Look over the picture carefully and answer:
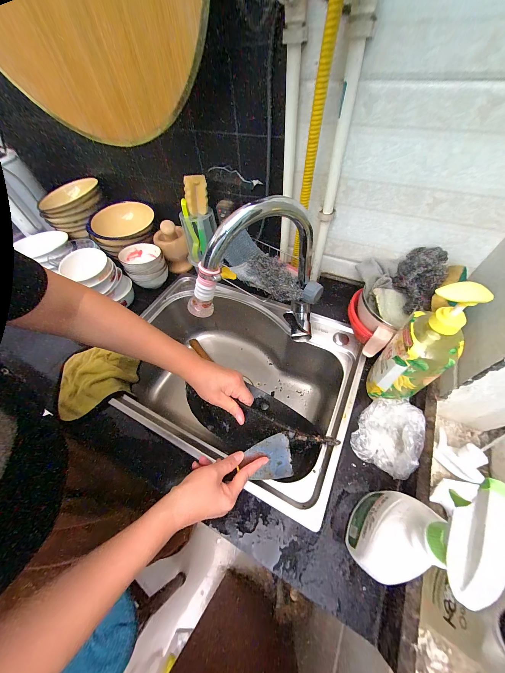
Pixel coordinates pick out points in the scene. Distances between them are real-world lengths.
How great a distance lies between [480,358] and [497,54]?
37.8 centimetres

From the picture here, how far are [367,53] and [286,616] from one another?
1.176 m

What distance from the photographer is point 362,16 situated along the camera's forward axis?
0.925 feet

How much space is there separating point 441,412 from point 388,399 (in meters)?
0.109

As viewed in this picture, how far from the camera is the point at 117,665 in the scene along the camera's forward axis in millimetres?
501

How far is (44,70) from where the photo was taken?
389 mm

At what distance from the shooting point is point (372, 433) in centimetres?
42.2

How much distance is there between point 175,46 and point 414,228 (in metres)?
0.506

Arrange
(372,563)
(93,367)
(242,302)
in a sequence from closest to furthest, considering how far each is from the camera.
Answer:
(372,563) → (93,367) → (242,302)

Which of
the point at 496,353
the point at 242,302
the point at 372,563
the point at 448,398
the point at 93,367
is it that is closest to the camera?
the point at 372,563

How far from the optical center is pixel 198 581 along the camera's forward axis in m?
0.877

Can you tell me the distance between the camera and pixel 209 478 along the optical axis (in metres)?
0.306

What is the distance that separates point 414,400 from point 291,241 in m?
0.450

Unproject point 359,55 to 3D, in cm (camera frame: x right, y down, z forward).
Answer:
(14.6, -38.5, 31.3)

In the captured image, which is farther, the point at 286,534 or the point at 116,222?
the point at 116,222

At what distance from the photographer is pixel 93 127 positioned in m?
0.455

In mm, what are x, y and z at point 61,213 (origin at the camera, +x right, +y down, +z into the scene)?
(-582, -374, 699)

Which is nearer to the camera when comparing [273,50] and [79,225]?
[273,50]

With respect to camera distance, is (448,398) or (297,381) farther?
(297,381)

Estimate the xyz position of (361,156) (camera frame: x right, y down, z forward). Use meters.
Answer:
(0.193, -0.319, 0.405)

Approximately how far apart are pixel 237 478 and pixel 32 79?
753 millimetres

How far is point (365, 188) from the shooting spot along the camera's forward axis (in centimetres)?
43.8

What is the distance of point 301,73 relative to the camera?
1.208ft
